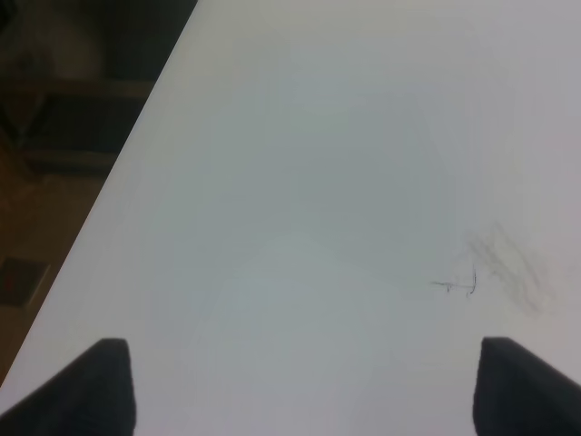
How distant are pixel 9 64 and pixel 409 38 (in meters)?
1.60

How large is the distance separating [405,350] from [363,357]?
0.03 meters

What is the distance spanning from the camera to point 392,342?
0.37 metres

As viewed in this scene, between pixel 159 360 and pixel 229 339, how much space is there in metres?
0.05

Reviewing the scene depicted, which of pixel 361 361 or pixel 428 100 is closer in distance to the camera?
pixel 361 361

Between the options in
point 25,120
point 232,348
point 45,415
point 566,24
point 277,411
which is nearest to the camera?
point 45,415

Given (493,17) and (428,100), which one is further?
(493,17)

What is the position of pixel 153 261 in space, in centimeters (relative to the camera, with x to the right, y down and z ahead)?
(-10.8, 3.0, 42.2)

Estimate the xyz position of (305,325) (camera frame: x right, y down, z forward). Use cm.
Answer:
(0.7, 7.2, 38.2)

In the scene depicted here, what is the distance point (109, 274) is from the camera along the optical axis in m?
0.42

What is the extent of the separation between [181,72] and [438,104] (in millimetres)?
250

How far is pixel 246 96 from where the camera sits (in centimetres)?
51.9

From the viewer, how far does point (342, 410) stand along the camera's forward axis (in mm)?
347

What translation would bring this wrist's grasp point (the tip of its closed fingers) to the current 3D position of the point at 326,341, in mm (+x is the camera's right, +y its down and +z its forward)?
(18, 51, 250)

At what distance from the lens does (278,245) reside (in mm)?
421

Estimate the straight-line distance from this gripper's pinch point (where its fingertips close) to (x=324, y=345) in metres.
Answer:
0.26

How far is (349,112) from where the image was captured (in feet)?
1.63

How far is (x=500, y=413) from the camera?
111 millimetres

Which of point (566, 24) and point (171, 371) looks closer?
point (171, 371)

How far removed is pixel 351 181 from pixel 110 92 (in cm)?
144.9

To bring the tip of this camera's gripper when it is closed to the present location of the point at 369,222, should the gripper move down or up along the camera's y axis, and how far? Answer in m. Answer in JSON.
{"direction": "up", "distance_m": 0.030}

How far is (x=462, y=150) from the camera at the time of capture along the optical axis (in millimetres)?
462

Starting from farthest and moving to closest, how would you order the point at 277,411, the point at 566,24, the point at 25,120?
the point at 25,120
the point at 566,24
the point at 277,411

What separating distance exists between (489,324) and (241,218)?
0.652ft

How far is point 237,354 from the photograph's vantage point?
0.37 metres

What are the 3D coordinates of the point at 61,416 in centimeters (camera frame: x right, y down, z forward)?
(-3.7, 3.1, 8.8)

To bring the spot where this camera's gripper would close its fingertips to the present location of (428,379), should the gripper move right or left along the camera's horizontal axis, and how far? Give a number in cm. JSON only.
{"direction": "right", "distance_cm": 8.2}
